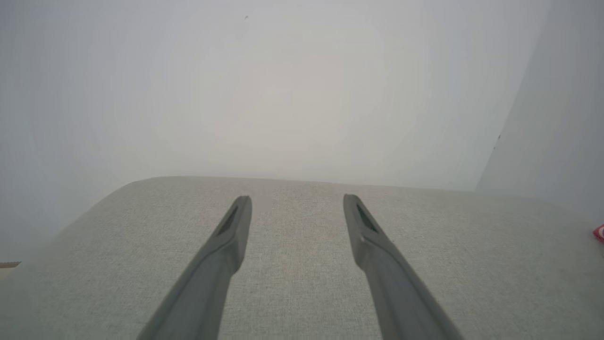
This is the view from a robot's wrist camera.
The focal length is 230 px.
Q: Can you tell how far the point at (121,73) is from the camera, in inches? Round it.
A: 22in
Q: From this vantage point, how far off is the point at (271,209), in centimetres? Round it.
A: 40cm
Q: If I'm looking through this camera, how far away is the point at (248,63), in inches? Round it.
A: 23in
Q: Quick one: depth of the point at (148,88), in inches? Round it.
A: 23in
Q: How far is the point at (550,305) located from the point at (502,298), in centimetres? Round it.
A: 6cm
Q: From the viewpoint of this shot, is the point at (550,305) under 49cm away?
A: yes
